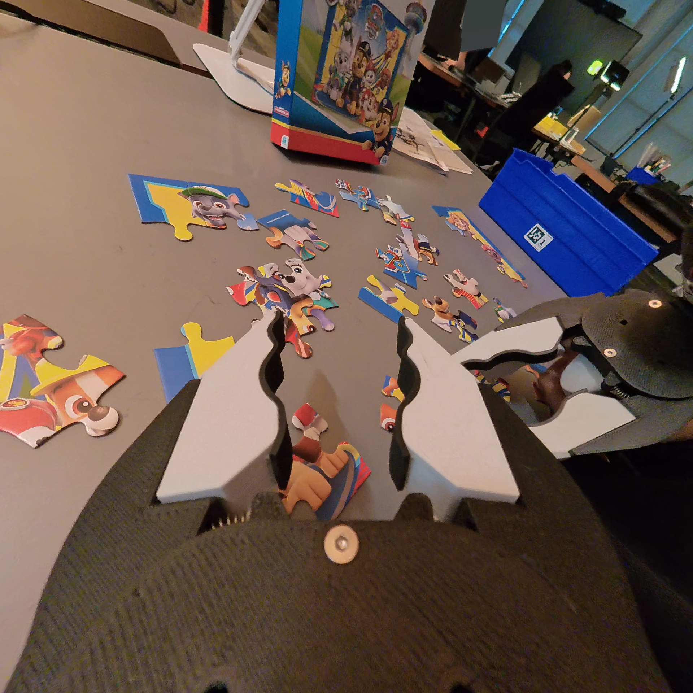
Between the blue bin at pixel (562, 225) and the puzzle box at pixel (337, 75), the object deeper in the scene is the blue bin.
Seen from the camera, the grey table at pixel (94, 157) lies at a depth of 225mm.
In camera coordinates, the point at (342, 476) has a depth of 171mm.
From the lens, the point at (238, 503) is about 64mm away.
